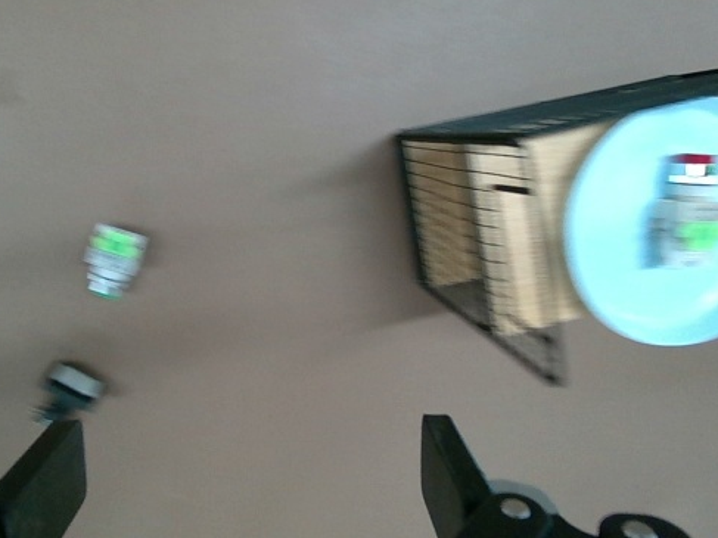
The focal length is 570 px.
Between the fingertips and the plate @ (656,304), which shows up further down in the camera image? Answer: The fingertips
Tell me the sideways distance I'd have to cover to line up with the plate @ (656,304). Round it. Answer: 0.29 meters to the right
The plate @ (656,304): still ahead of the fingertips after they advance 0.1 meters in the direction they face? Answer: Yes
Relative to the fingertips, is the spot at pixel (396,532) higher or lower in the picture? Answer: Lower
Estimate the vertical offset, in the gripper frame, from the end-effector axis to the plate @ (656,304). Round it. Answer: 0.03 meters down
